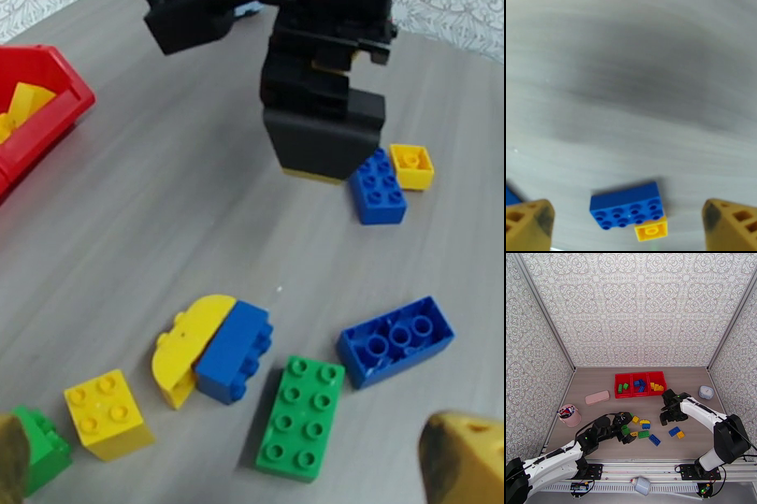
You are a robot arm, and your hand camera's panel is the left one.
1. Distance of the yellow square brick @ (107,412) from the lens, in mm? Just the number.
196
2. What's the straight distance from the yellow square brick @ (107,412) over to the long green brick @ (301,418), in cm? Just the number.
9.5
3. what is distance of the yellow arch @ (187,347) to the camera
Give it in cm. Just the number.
22.6
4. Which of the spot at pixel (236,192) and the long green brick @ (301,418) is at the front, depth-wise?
long green brick @ (301,418)
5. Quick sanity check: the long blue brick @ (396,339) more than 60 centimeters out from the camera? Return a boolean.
false
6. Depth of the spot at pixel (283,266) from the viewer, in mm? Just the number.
297
